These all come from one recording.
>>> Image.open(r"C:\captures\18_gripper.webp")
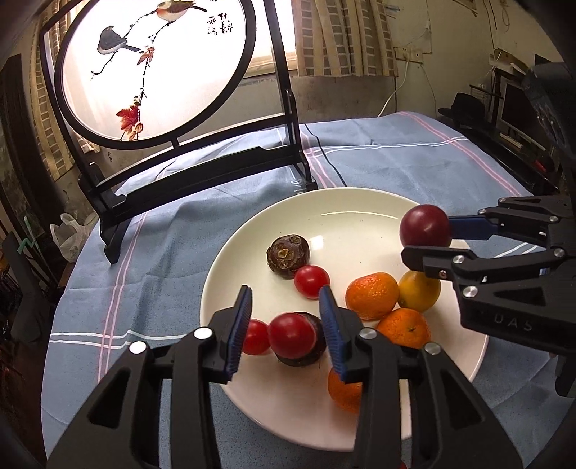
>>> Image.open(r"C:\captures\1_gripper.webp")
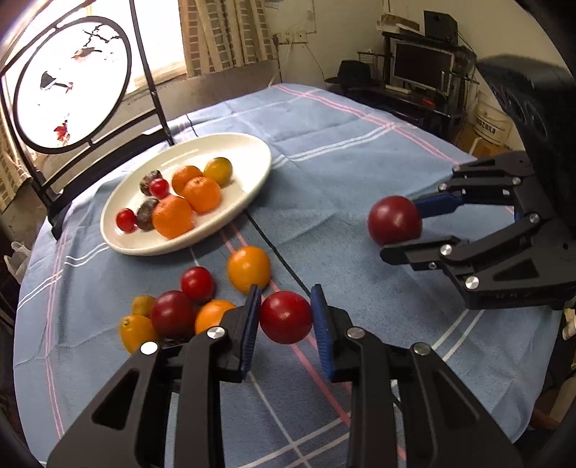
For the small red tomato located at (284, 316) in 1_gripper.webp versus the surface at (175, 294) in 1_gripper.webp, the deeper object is the surface at (175, 294) in 1_gripper.webp.
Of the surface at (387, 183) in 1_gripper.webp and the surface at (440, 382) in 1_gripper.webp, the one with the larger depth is the surface at (387, 183) in 1_gripper.webp.
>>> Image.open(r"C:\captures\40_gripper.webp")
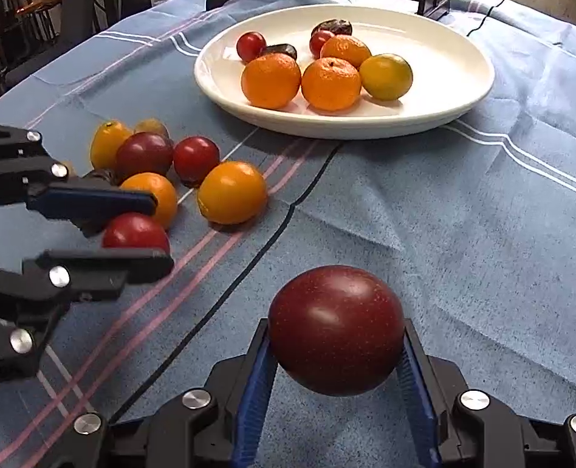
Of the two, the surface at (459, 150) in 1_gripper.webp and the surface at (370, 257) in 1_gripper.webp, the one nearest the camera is the surface at (370, 257) in 1_gripper.webp.
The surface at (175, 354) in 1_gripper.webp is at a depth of 7 centimetres.
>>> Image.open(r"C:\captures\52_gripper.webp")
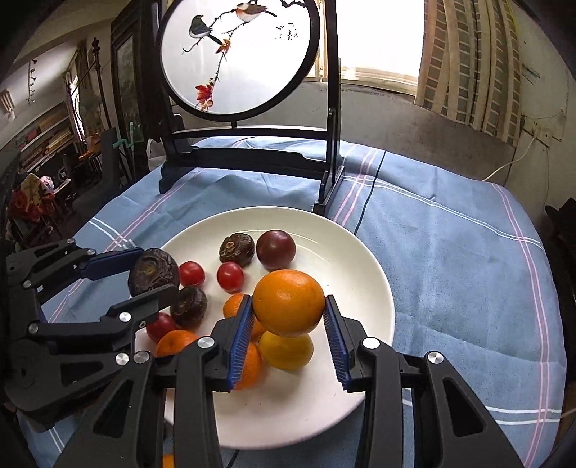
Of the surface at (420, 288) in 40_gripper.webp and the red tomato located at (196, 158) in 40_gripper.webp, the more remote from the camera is the red tomato located at (196, 158) in 40_gripper.webp.
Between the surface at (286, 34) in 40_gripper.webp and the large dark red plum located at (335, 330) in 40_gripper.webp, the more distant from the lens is the surface at (286, 34) in 40_gripper.webp.
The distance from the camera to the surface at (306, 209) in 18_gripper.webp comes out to 25 centimetres.
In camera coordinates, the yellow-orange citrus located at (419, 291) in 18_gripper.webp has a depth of 14 centimetres.
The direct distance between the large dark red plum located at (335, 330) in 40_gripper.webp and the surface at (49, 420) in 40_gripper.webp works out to 16 centimetres.
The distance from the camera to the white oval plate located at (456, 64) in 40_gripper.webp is 30 centimetres.
